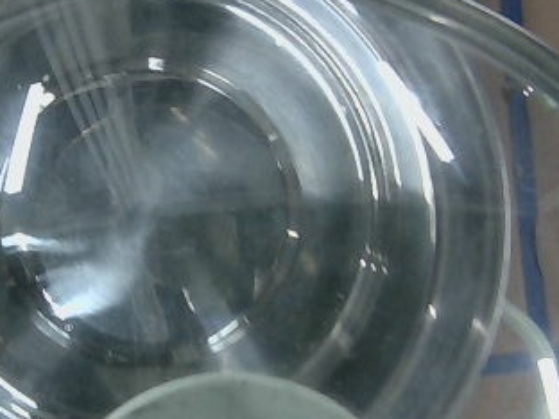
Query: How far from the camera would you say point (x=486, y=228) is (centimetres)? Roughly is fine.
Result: 27
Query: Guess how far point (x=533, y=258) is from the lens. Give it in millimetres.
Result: 415
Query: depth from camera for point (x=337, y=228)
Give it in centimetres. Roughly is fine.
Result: 28
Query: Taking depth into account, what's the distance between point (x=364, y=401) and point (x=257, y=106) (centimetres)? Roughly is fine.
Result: 11
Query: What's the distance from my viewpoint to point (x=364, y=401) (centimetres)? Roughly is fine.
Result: 29
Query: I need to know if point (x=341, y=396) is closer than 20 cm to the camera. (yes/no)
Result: No
